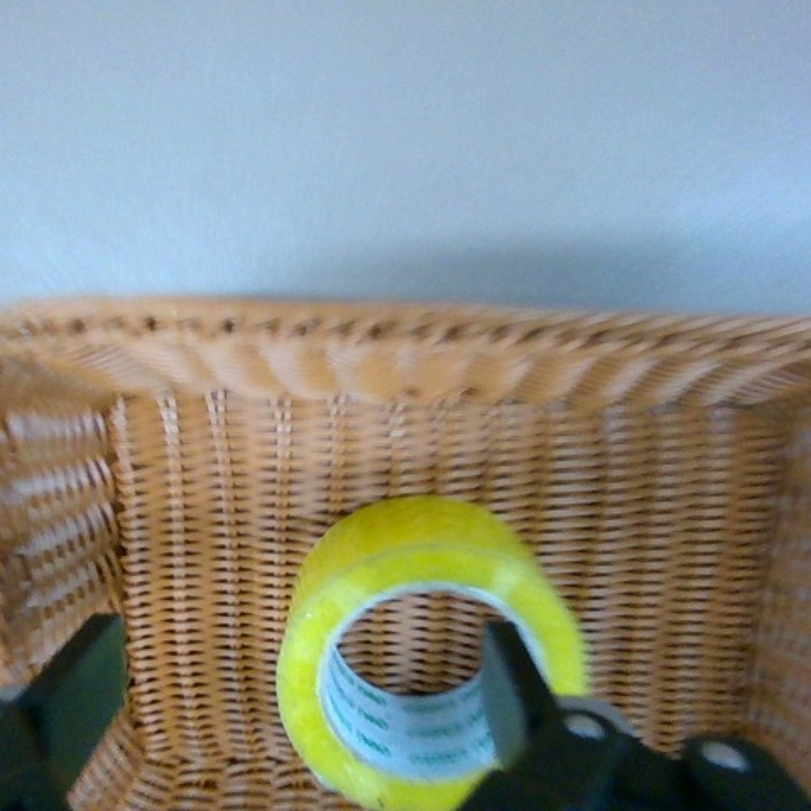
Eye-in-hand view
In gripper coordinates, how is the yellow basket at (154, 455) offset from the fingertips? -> Left 6.9 cm, up 3.5 cm, forward 11.3 cm
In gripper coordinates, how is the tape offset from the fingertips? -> Right 3.1 cm, down 8.0 cm, forward 8.6 cm
